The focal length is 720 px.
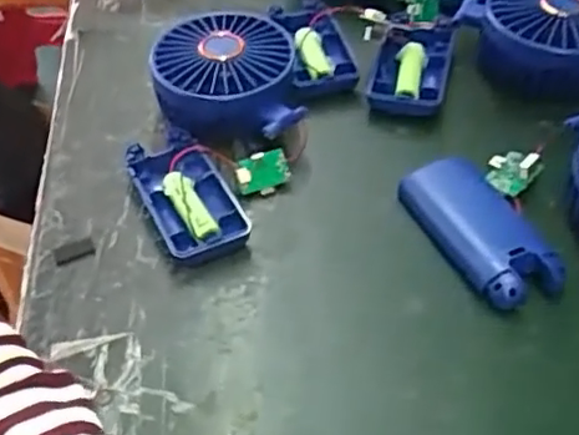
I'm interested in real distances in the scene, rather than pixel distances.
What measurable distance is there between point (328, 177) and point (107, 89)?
16.7cm

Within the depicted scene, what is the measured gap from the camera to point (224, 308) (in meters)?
0.366

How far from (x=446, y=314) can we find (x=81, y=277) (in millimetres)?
190

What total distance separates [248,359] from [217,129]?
6.20 inches

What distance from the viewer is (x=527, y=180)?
0.416 meters

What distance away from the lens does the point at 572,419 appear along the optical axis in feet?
1.082

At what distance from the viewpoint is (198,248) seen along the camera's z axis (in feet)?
1.238

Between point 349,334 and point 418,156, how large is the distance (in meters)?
0.126

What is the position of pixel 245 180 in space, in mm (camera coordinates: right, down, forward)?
(-26, -21, 411)

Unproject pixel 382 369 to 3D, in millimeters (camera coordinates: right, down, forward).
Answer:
(43, 71, 346)

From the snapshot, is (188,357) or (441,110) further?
(441,110)

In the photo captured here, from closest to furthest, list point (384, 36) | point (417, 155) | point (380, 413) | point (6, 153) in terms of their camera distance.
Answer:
point (380, 413) < point (417, 155) < point (384, 36) < point (6, 153)

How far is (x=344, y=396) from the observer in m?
0.338

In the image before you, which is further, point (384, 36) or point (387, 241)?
point (384, 36)

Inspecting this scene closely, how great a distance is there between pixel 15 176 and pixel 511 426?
84.4cm

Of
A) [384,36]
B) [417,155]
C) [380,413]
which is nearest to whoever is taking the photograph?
[380,413]

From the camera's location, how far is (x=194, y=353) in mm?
351

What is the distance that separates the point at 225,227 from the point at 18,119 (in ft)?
2.333

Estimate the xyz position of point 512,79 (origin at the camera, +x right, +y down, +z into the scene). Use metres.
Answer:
(0.137, -0.086, 0.471)

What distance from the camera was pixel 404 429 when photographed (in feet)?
1.070

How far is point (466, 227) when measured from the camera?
38.7cm

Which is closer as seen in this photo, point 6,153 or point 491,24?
point 491,24

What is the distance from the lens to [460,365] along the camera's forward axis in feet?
1.142
